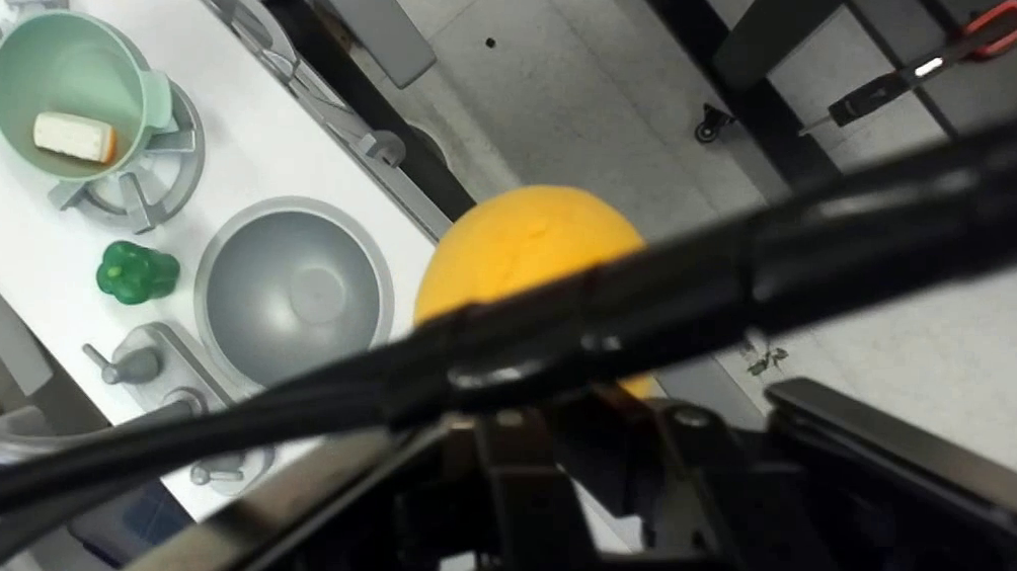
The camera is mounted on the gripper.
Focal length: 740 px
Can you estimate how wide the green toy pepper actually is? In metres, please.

Edge to edge, the green toy pepper spans 0.055 m.

